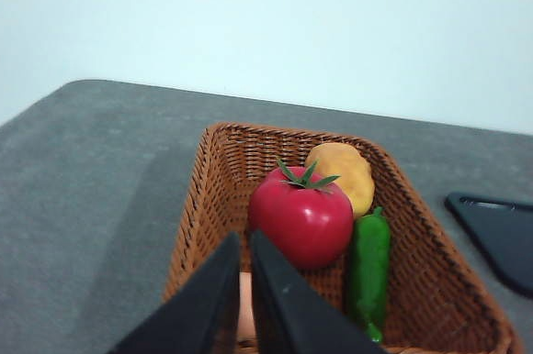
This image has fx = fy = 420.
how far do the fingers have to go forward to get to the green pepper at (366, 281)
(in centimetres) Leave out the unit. 14.0
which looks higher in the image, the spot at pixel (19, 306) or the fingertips the fingertips
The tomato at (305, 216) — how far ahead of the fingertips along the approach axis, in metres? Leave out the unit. 0.155
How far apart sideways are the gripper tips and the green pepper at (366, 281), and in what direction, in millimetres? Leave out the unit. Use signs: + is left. -85
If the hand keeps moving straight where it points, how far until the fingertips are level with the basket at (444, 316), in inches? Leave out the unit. 4.3
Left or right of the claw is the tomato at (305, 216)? right
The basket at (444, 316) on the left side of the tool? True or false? false
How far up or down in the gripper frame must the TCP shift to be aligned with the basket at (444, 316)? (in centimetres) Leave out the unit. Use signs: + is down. 12.8
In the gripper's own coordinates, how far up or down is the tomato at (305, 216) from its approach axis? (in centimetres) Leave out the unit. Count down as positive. 8.2
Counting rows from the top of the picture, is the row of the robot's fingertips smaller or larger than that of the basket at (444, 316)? smaller
